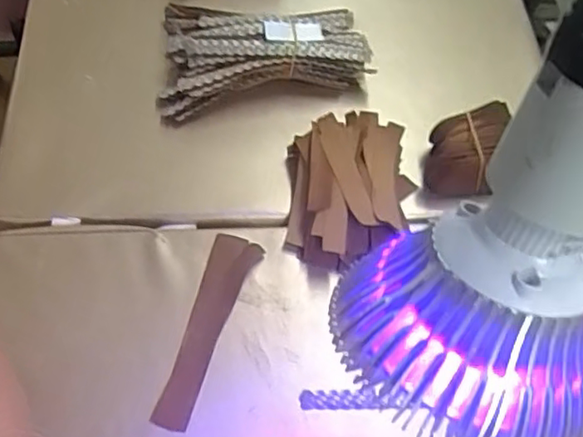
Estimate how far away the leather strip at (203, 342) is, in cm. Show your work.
Endpoints: (242, 238), (170, 431)
Real size: about 15.9 cm
Size in pixels = sqrt((242 - 170)^2 + (431 - 238)^2) = 206 px
Focal length: about 600 px
Depth = focal length * real size / size in pixels = 600 * 15.9 / 206 = 46.3 cm
